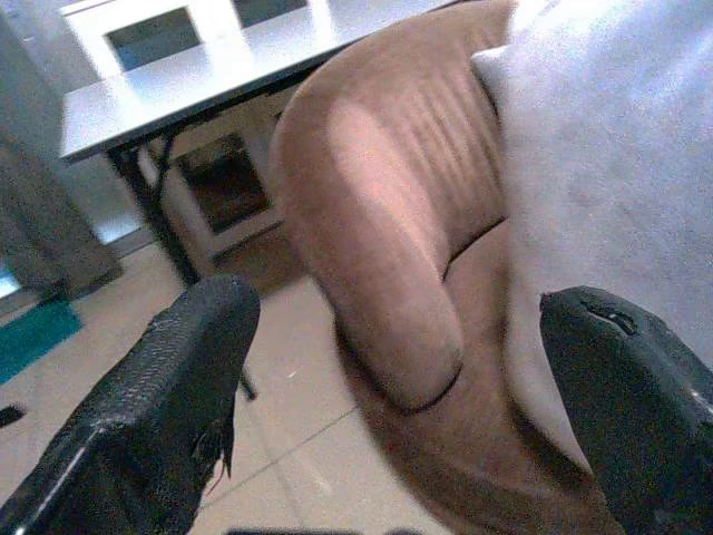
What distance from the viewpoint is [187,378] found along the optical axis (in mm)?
68

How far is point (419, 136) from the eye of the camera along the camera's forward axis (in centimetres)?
69.1

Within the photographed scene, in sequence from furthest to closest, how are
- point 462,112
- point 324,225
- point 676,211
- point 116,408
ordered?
point 462,112 → point 324,225 → point 676,211 → point 116,408

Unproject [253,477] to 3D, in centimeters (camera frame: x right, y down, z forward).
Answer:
(-23.5, 45.5, 98.2)

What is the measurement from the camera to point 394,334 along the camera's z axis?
1.640 feet

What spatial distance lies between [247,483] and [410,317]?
693 millimetres

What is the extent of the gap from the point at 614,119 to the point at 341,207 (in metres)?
0.318

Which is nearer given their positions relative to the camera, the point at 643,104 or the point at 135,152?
the point at 643,104

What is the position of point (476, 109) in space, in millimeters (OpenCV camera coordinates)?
(191, -264, 759)

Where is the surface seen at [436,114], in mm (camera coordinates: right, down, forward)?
(117, -243, 717)

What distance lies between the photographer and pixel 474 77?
776mm

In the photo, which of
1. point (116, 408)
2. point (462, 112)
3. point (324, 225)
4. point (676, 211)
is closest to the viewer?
point (116, 408)

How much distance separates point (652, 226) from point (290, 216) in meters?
0.408

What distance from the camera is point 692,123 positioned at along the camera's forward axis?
8.94 inches

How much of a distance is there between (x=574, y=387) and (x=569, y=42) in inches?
10.95

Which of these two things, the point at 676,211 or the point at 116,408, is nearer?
the point at 116,408

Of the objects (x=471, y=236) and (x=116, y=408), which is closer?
(x=116, y=408)

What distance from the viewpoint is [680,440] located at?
63mm

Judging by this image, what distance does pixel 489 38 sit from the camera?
0.805 meters

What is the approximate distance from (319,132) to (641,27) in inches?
16.67

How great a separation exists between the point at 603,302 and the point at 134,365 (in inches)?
3.20

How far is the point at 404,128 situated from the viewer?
68.1cm

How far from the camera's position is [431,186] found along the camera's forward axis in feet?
2.255
